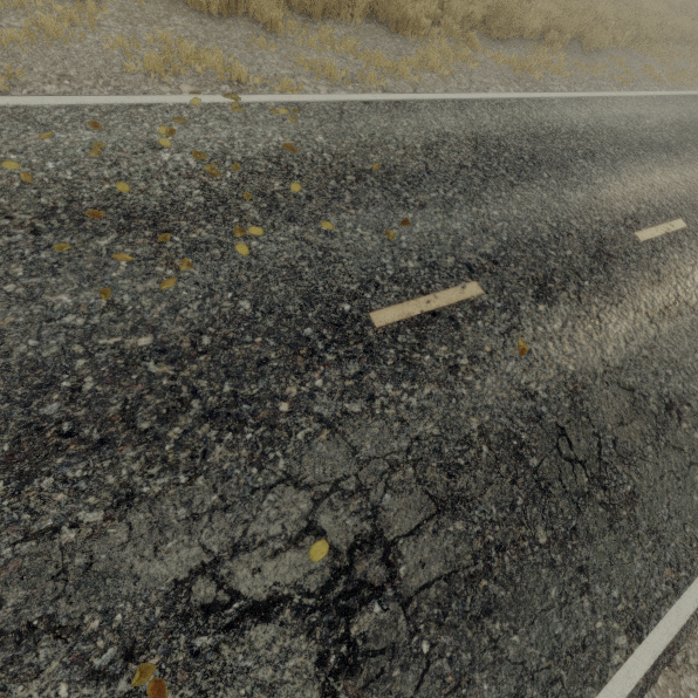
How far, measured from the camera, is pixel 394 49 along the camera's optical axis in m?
6.93

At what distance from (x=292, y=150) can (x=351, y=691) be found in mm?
5232

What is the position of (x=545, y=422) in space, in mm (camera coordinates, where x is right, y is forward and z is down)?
(2020, 3822, 750)

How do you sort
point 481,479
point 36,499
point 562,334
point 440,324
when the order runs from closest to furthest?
point 36,499 < point 481,479 < point 440,324 < point 562,334

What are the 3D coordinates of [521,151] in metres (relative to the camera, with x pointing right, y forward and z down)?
(2.85, 6.08, -3.25)

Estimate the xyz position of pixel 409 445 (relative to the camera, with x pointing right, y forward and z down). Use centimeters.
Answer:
(54, 331, 85)

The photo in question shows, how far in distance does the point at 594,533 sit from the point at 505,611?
47.9 inches

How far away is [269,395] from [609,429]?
11.9 feet

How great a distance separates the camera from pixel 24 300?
9.84ft

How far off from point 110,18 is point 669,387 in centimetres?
884

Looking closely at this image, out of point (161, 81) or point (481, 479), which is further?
point (161, 81)

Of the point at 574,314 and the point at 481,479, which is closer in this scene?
the point at 481,479

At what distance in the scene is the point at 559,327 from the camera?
4457 millimetres

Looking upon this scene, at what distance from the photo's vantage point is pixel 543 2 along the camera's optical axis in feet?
30.3

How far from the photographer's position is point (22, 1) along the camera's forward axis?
484 centimetres

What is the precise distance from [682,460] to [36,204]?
7065 mm

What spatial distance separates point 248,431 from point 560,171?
20.9ft

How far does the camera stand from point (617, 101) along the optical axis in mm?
8287

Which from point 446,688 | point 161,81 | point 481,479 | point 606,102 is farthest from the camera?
point 606,102

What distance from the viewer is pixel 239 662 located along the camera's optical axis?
2413mm

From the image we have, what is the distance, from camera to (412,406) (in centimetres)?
348

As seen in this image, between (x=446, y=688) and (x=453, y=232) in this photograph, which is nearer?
(x=446, y=688)

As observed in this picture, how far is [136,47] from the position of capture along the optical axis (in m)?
5.01
